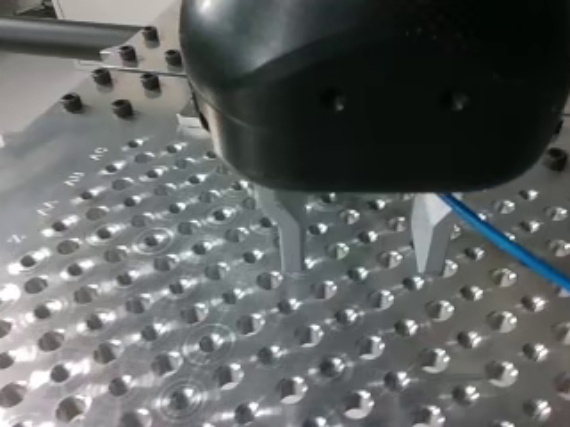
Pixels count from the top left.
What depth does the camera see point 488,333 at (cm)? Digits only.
17.2

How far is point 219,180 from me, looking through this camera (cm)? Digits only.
24.0

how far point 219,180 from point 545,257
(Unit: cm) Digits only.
13.6

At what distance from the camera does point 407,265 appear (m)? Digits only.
0.191

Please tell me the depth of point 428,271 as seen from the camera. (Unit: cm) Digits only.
18.5

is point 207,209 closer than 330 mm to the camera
yes

